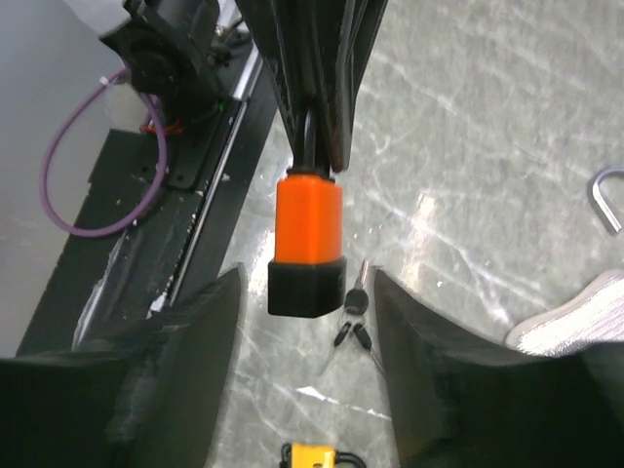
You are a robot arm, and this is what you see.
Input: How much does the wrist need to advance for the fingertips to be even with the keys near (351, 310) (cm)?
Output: Roughly 8.7 cm
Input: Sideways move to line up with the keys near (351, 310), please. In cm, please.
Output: 3.4 cm right
